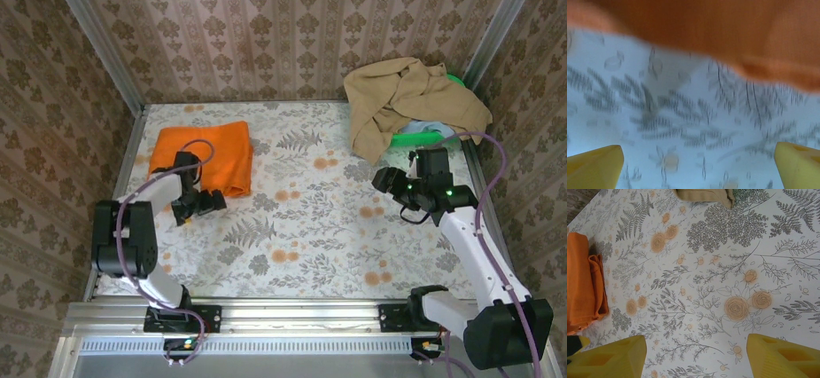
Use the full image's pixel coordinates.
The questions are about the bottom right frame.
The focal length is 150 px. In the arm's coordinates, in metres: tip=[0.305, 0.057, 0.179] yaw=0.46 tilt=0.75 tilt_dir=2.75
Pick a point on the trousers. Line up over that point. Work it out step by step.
Trousers: pixel (582, 283)
Spot straight below the gripper: (753, 315)
Error right in the picture ~ -0.421 m
Error up in the picture ~ 0.072 m
Picture right, in the arm's axes = (cos(yaw), sin(yaw)) = (cos(0.46), sin(0.46)) = (0.896, 0.444)
Picture up, in the arm's axes = (-sin(yaw), cos(yaw)) = (-0.444, 0.896)
Move = error right * picture right + error up * picture up = -0.421 * (0.896, 0.444) + 0.072 * (-0.444, 0.896) = (-0.409, -0.122) m
New position = tip + move = (0.305, 0.057) + (-0.409, -0.122) = (-0.104, -0.065) m
Length of the move = sqrt((-0.409)**2 + (-0.122)**2) = 0.427 m
Lined up before moving (within 0.02 m)? 0.427 >= 0.02, so no
